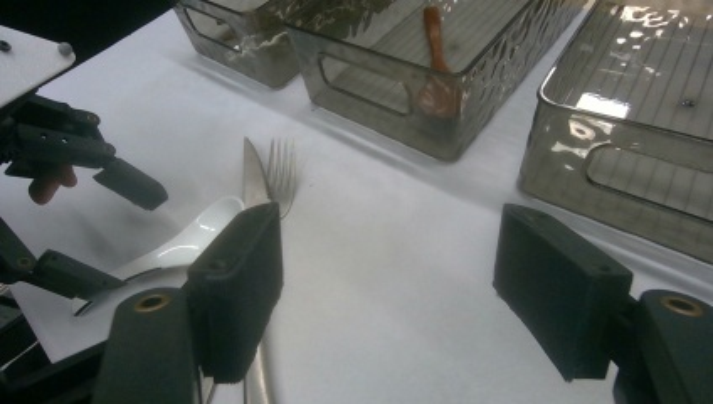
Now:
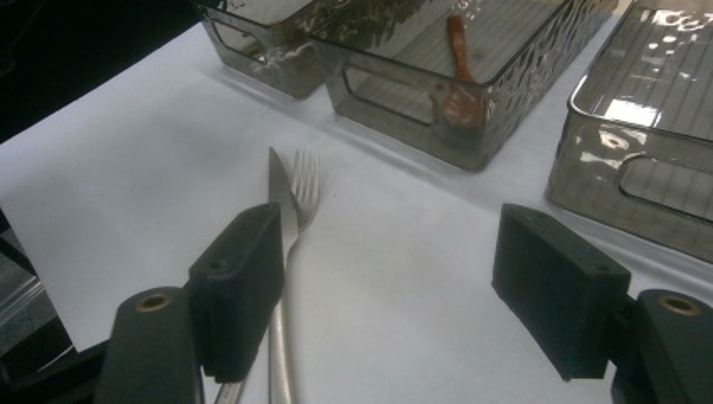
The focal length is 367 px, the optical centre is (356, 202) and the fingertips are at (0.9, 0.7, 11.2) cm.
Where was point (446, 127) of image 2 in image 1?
[421, 117]
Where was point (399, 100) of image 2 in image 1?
[376, 90]
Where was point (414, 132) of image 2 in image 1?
[390, 122]
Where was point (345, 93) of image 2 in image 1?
[321, 83]
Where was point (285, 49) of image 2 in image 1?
[260, 37]
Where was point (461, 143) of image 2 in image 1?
[436, 134]
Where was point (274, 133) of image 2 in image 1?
[250, 123]
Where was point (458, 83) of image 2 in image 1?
[432, 73]
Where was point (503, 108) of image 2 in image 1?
[477, 98]
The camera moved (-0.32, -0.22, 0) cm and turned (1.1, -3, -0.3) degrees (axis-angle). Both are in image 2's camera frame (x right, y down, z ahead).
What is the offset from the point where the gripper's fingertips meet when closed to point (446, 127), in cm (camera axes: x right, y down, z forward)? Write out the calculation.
Match in image 1: (421, 117)
Lens distortion: small
Corrected for the turn = (421, 117) rotated by (-1.1, 3, 0.3) degrees = (441, 124)
Shift in x = 441 - 446 = -5 px, too small to triangulate
Depth: about 24.9 cm
Right of the camera = (x - centre x) * depth / focal length = (446 - 356) * 24.9 / 367 = 6.1 cm
Down from the camera = (y - centre y) * depth / focal length = (127 - 202) * 24.9 / 367 = -5.1 cm
From the fingertips = (right, down, depth) - fingertips = (6.1, -5.1, 24.9) - (0.9, 0.7, 11.2) = (5.2, -5.8, 13.7) cm
Between the fingers? no
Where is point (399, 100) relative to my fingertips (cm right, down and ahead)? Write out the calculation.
Match in image 1: (376, 90)
Lens distortion: small
Corrected for the turn = (376, 90) rotated by (-1.1, 3, 0.3) degrees = (396, 97)
Shift in x = 396 - 399 = -3 px, too small to triangulate
Depth: about 31.8 cm
Right of the camera = (x - centre x) * depth / focal length = (399 - 356) * 31.8 / 367 = 3.7 cm
Down from the camera = (y - centre y) * depth / focal length = (100 - 202) * 31.8 / 367 = -8.8 cm
From the fingertips = (right, down, depth) - fingertips = (3.7, -8.8, 31.8) - (0.9, 0.7, 11.2) = (2.8, -9.5, 20.6) cm
Between the fingers? no
